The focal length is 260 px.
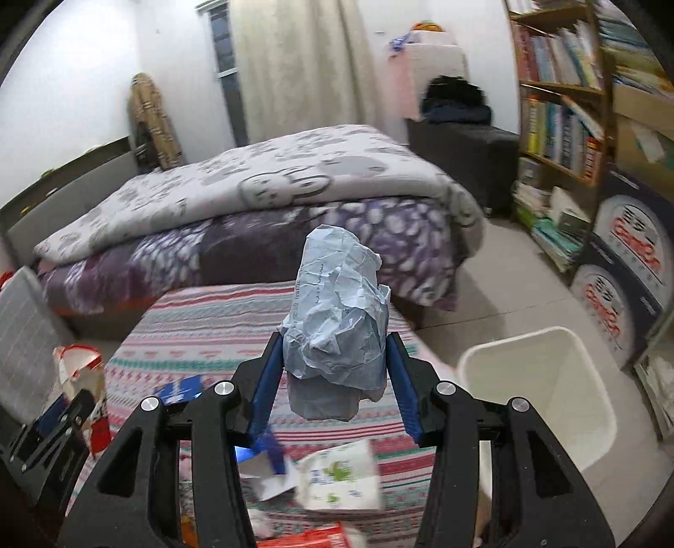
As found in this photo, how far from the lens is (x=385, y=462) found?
0.707 feet

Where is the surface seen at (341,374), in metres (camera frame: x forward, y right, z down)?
(0.097, 0.002, 0.039)

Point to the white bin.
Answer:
[544,405]

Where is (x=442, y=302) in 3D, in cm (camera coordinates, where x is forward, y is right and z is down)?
(49.6, 21.3, 5.5)

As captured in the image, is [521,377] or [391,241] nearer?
[521,377]

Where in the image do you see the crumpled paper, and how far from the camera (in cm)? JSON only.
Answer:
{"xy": [337, 312], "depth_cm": 10.4}

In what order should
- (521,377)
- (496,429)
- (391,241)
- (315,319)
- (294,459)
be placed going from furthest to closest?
1. (391,241)
2. (521,377)
3. (294,459)
4. (315,319)
5. (496,429)

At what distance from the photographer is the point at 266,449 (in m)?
0.221

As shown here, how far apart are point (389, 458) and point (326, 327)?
0.215m

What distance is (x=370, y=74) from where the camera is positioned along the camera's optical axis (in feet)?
5.855

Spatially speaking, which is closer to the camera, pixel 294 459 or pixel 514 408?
pixel 514 408

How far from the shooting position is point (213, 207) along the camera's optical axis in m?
0.553

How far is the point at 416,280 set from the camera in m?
0.465

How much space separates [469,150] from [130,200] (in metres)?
1.938

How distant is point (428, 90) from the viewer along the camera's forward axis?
4.423 feet

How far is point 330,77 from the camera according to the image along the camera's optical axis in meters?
1.825

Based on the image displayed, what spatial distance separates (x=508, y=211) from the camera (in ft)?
3.417

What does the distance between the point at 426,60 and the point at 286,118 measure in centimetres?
134.2

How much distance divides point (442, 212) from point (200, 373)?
52.8 centimetres
